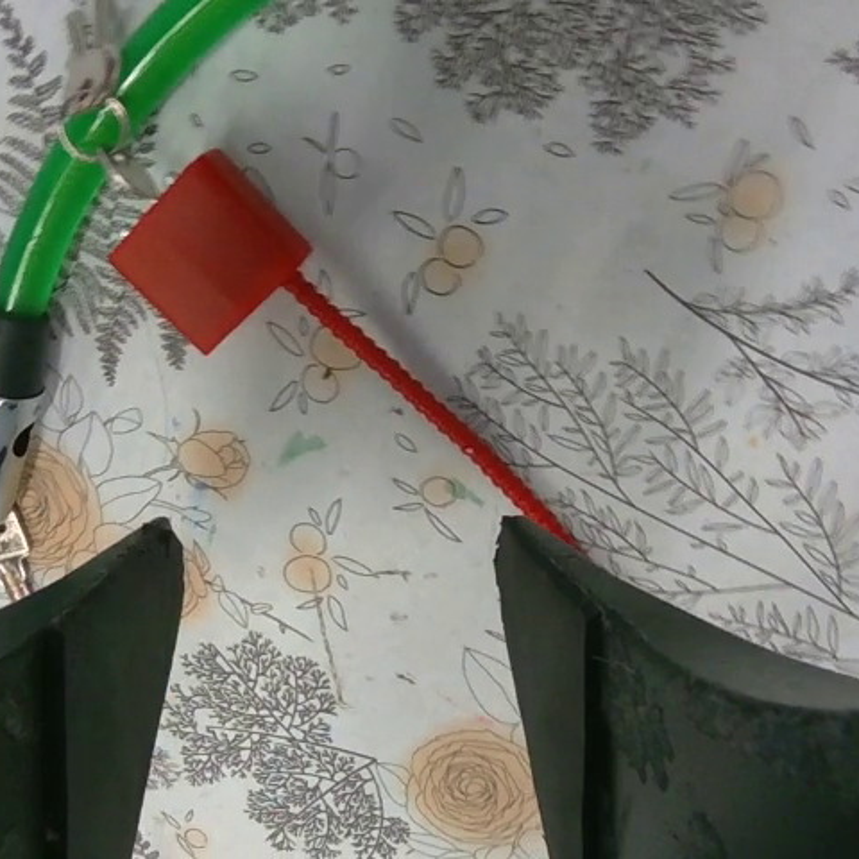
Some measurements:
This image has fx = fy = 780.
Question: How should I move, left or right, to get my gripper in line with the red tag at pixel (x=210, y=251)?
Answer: I'm going with left.

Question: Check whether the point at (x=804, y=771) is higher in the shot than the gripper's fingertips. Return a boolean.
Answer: False.

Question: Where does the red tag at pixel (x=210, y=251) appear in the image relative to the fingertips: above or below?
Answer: In the image, the red tag at pixel (x=210, y=251) is above the fingertips.

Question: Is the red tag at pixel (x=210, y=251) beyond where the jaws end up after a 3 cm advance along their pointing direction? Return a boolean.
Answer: True

